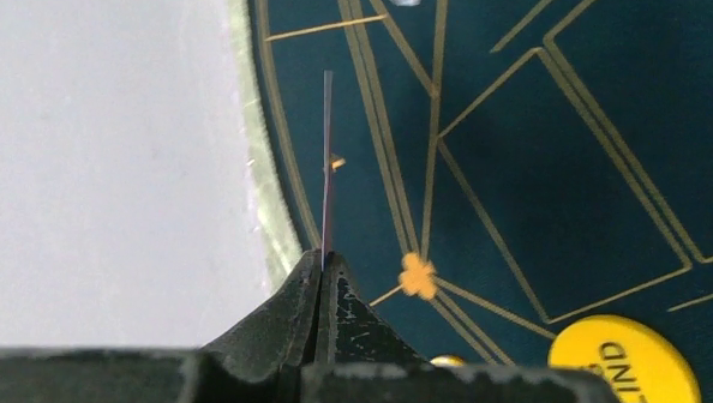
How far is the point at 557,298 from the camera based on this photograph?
0.656ft

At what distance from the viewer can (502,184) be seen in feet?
0.679

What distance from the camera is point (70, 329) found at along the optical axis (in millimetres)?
295

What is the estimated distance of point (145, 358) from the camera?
0.034 m

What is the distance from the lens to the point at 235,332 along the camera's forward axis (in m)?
0.089

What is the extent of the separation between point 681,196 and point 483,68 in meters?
0.083

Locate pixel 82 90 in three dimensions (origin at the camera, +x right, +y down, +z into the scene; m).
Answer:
(-0.155, -0.063, 0.289)

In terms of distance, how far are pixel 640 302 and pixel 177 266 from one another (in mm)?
267

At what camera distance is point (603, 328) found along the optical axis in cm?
18.4

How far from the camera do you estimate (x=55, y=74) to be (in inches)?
10.97

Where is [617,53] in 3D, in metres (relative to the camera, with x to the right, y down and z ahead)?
(0.083, -0.047, 0.165)

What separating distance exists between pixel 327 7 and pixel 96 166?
6.32 inches

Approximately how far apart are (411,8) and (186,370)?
212 millimetres

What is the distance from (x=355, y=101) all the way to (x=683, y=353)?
172 mm

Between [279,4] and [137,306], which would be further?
[137,306]

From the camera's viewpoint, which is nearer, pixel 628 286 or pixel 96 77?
pixel 628 286

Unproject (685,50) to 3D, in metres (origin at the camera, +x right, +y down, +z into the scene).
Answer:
(0.096, -0.044, 0.151)

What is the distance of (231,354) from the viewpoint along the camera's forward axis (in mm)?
77

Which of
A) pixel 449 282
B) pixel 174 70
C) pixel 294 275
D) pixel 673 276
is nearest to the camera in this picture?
pixel 294 275

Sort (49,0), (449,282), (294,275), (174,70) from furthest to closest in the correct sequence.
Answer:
(174,70), (49,0), (449,282), (294,275)

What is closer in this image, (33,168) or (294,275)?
(294,275)

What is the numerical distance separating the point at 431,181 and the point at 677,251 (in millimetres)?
101

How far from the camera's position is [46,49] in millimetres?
274
